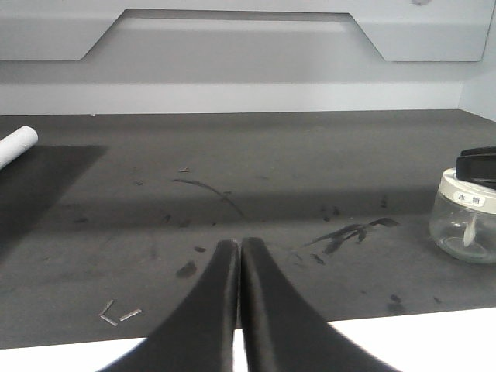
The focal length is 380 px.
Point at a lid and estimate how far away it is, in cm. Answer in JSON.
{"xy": [470, 195], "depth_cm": 37.9}
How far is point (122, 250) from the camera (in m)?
0.42
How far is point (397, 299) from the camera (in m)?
0.35
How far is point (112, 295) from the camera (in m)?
0.35
